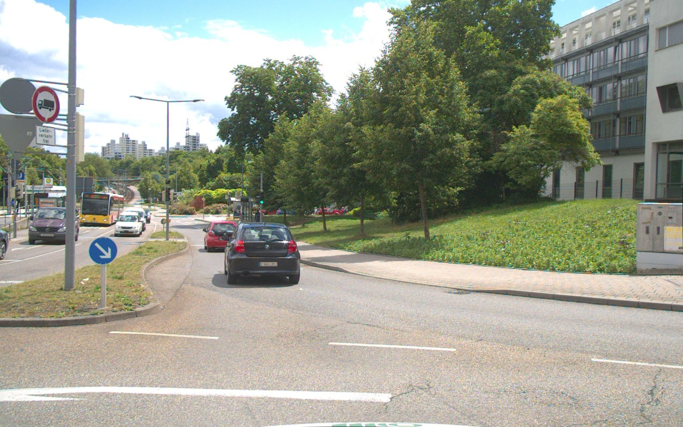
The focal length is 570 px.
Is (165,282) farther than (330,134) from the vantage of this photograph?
No

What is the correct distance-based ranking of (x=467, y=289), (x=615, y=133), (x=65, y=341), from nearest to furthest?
1. (x=65, y=341)
2. (x=467, y=289)
3. (x=615, y=133)

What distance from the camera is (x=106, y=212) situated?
5384cm

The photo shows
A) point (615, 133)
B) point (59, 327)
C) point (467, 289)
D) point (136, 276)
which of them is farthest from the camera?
point (615, 133)

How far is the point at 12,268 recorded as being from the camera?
18822mm

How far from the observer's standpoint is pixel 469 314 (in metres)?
9.38

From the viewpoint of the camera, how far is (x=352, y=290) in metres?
12.5

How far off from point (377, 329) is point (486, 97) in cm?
3143

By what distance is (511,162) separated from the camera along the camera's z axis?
110 ft

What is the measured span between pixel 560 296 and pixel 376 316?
4.07 m

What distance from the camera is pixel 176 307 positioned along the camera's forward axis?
10111 mm

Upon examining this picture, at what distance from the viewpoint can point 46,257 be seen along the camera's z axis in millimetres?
24017

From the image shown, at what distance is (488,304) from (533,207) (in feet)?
71.7

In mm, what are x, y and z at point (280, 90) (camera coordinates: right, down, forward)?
(-7634, -13012, 65931)

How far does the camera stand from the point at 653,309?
378 inches

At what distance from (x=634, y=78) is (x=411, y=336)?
47718 millimetres

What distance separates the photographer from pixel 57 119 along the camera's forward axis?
9825mm

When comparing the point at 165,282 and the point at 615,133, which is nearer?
the point at 165,282

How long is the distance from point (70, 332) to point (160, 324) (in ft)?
4.00

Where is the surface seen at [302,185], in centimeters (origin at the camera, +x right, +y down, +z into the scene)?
(-308, -157, 3925)

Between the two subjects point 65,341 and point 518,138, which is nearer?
point 65,341

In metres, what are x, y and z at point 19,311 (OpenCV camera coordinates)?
(-4.97, 1.47, 8.71)

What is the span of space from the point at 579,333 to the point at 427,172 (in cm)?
1552
